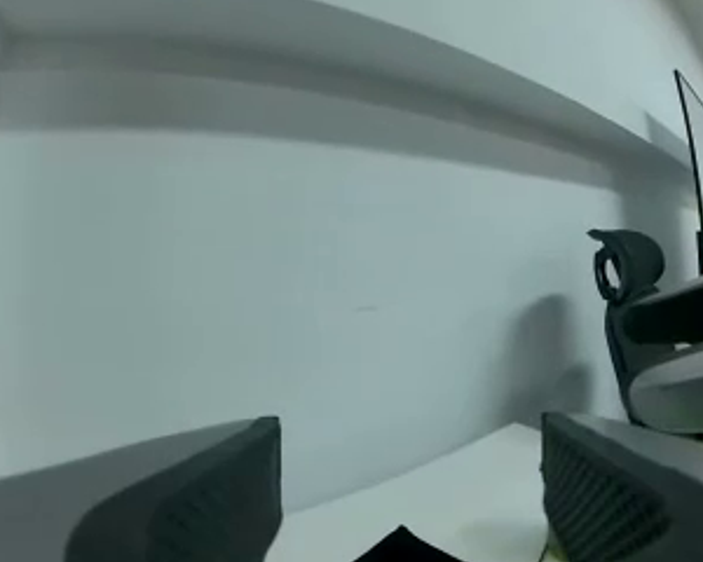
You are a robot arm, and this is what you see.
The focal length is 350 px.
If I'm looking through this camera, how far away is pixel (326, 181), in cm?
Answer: about 58.2 cm
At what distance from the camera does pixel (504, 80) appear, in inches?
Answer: about 23.6 in
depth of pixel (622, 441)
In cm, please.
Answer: about 5.7 cm
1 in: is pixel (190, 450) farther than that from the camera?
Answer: yep
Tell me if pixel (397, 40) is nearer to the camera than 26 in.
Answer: yep
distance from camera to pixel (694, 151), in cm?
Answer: about 75.9 cm
